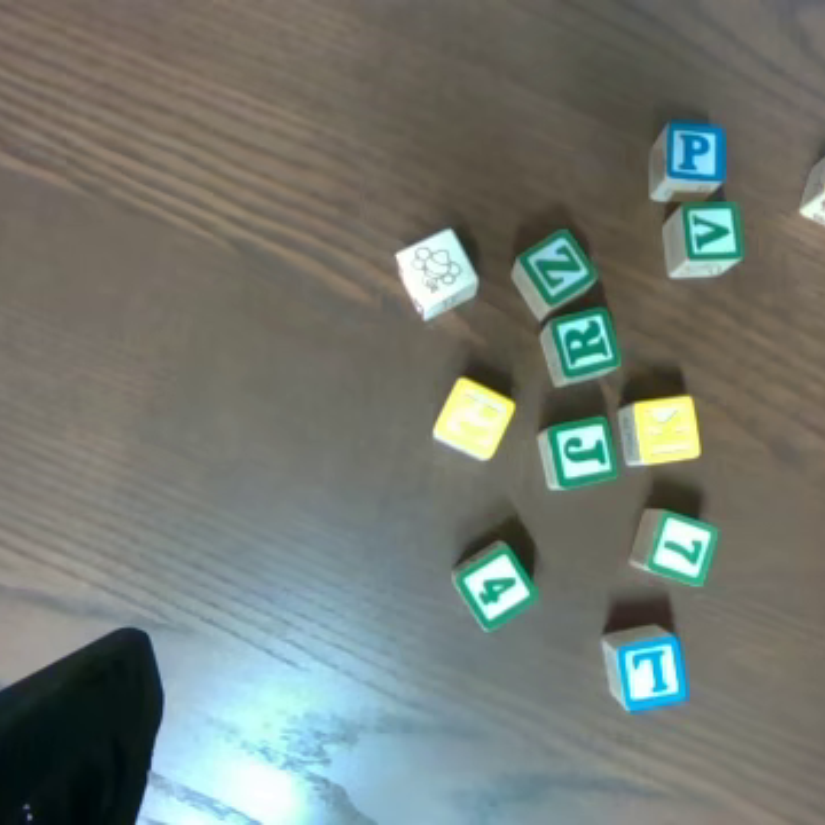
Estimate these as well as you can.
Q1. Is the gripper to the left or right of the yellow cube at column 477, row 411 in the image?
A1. Right.

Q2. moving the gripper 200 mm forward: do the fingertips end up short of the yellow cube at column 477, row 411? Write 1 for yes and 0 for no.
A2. 1

